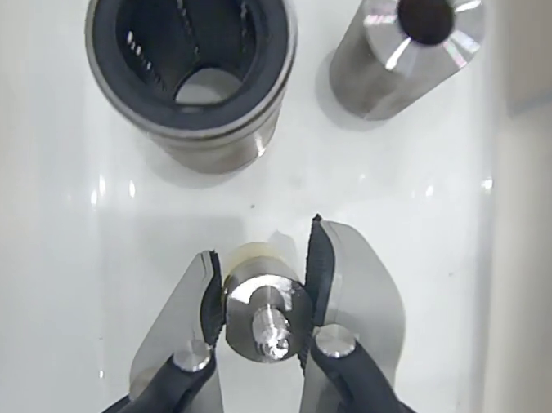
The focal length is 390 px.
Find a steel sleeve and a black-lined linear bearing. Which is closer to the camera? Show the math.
Steel sleeve: pixel (406, 38), depth ≈ 11.4 cm
Black-lined linear bearing: pixel (190, 60), depth ≈ 14.5 cm
Compare the depths: 11.4 < 14.5
Closer to the camera: steel sleeve
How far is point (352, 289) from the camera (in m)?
0.101
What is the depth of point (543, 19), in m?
0.143
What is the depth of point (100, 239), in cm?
16.5
